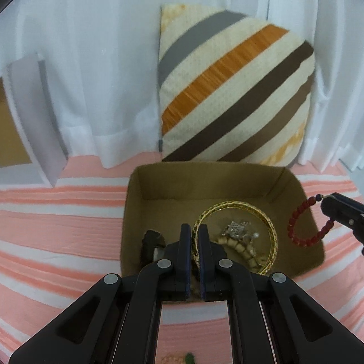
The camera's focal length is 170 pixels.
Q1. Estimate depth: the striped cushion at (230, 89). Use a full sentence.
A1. The striped cushion at (230, 89) is at a depth of 280 mm.

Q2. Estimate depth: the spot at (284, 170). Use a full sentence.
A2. The spot at (284, 170) is at a depth of 296 mm.

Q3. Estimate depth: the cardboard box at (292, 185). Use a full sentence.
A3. The cardboard box at (292, 185) is at a depth of 281 mm.

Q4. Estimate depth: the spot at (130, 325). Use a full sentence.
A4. The spot at (130, 325) is at a depth of 41 mm.

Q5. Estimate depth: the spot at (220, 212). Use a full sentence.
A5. The spot at (220, 212) is at a depth of 323 mm.

